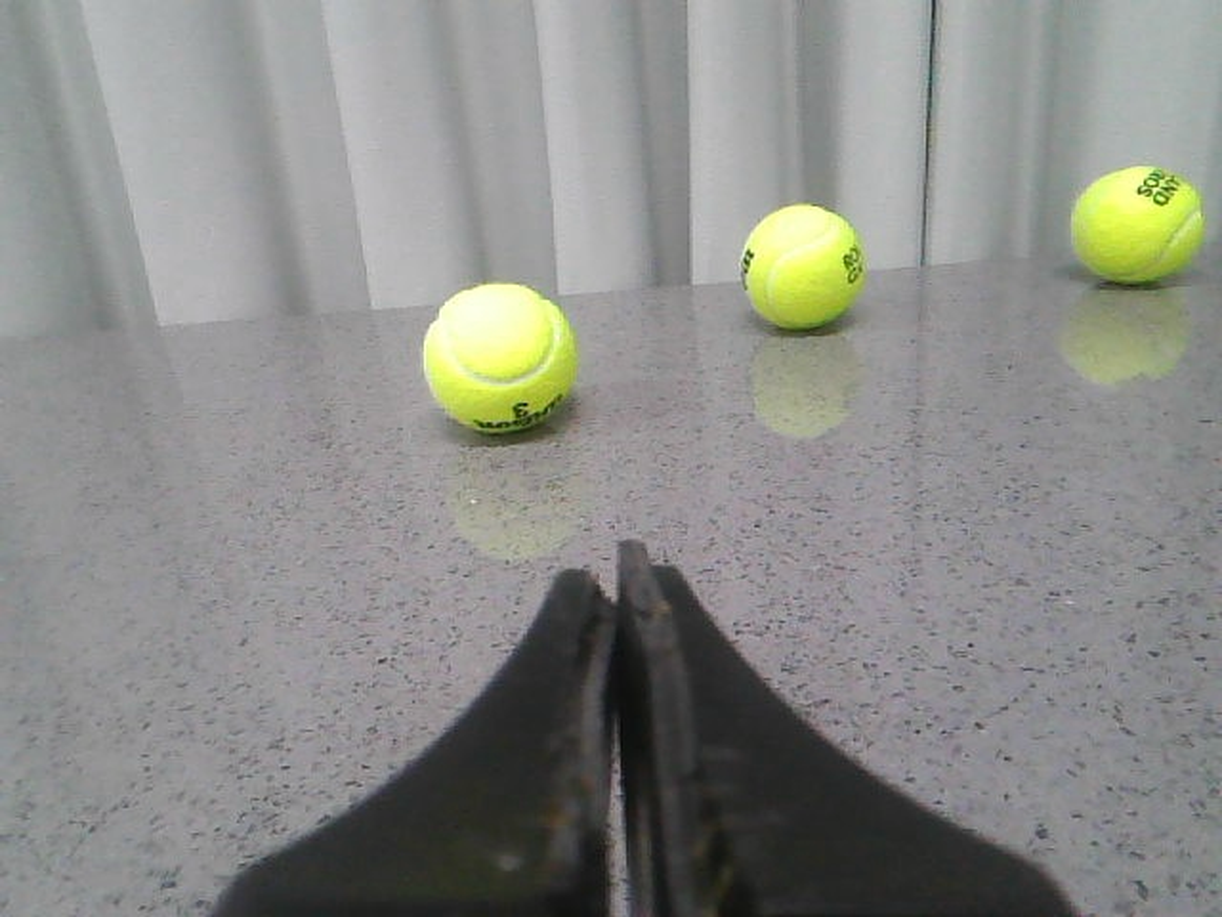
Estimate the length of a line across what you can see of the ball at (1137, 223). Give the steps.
Physical size ≈ 6.5 cm
Opposite edges: (1137, 167), (1137, 283)
Apparent size = 283 - 167 = 116 px
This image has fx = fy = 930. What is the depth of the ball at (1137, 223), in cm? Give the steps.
Distance = focal length × physical size / apparent size = 930 × 6.5 / 116 = 52.1 cm
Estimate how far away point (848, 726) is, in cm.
22.8
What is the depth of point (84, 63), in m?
0.621
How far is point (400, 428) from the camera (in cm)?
44.9
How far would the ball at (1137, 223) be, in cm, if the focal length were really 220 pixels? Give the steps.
Distance = focal length × physical size / apparent size = 220 × 6.5 / 116 = 12.3 cm
